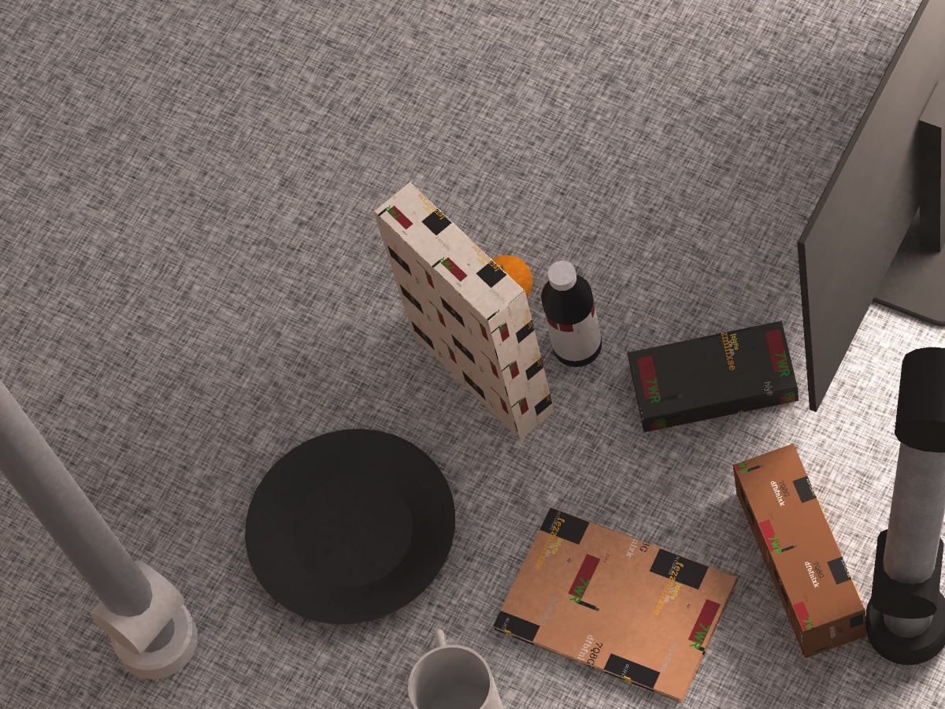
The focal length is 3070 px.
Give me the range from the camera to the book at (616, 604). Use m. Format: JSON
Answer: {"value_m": 3.29}
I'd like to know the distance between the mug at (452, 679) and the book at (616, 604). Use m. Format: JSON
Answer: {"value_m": 0.19}
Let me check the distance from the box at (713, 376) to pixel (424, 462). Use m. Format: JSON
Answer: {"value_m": 0.33}
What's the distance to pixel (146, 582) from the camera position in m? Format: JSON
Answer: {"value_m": 3.23}
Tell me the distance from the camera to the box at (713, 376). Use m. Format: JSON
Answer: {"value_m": 3.38}
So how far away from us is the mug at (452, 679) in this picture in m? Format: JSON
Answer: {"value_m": 3.27}
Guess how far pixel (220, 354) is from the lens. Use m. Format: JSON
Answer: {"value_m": 3.51}
